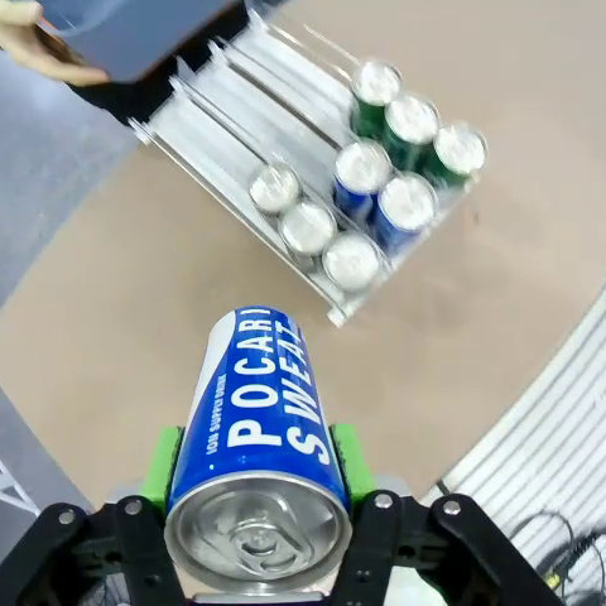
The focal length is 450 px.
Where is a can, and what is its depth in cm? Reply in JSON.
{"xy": [259, 523], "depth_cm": 10.1}
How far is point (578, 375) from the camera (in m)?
0.582
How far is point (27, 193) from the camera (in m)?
1.663
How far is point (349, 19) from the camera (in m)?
0.546
